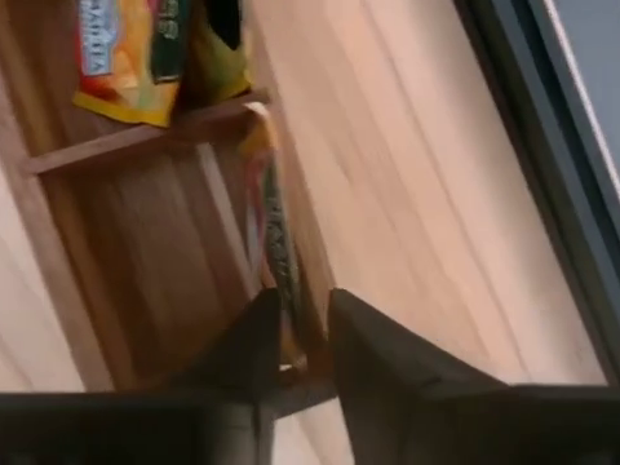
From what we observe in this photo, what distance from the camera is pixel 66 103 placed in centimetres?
14.0

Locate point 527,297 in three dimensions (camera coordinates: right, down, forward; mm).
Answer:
(96, 29, 195)

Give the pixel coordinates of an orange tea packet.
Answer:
[274,226]

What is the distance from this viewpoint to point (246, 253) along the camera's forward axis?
159mm

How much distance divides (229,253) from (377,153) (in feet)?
0.24

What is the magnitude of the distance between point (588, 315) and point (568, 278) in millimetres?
19

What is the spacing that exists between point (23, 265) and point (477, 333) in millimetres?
190

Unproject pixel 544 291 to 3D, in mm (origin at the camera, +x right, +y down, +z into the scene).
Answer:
(103, 26, 196)

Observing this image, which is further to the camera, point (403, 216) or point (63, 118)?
point (403, 216)

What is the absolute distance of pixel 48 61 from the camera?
13.8 cm

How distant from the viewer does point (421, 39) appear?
0.574 feet

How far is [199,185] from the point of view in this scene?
0.15 m

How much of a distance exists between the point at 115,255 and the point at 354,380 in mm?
105

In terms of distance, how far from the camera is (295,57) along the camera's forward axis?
16.5cm

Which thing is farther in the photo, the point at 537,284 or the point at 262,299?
the point at 537,284

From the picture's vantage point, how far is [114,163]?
0.14 metres

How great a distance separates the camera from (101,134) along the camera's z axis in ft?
0.47

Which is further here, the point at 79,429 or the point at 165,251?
the point at 165,251
